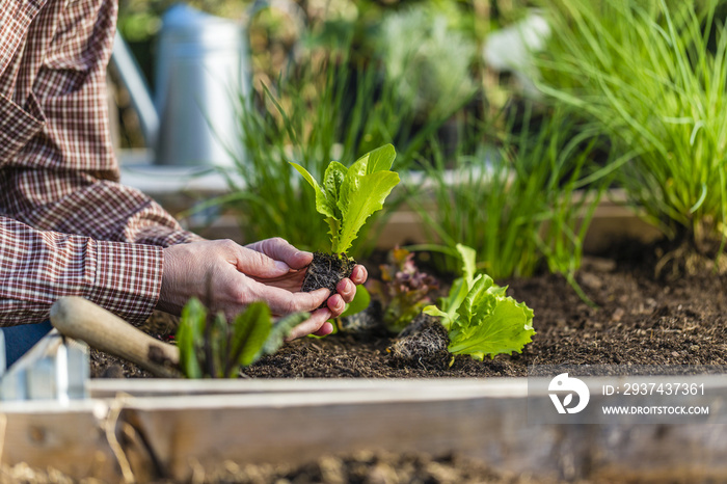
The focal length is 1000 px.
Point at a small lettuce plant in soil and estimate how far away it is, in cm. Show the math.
Location: (347, 210)
Edge pixels: (314, 290), (385, 144)
Span in the image = sqrt((385 - 314)**2 + (290 - 144)**2) = 162 px
True span ~ 14.0 cm
Distance from the camera = focal length * true span / span in the image = 1000 * 14.0 / 162 = 86.4 cm
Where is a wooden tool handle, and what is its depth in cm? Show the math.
Location: (113, 335)
Edge pixels: (52, 305), (178, 367)
Span in the image = sqrt((178 - 52)**2 + (367 - 305)**2) = 140 px
True span ~ 10.9 cm
Distance from the camera = focal length * true span / span in the image = 1000 * 10.9 / 140 = 77.9 cm
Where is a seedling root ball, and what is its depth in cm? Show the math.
Location: (327, 271)
Edge pixels: (302, 286), (352, 259)
Span in the image = sqrt((352 - 302)**2 + (286 - 259)**2) = 57 px
True span ~ 5.2 cm
Distance from the camera = focal length * true span / span in the image = 1000 * 5.2 / 57 = 91.2 cm
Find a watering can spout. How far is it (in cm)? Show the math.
Location: (136, 89)
Edge pixels: (116, 30), (156, 144)
Span in the image = sqrt((156 - 116)**2 + (144 - 30)**2) = 121 px
True span ~ 20.0 cm
Distance from the camera = focal length * true span / span in the image = 1000 * 20.0 / 121 = 165.3 cm
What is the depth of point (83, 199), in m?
1.06
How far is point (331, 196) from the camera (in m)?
0.88
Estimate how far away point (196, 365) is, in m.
0.77
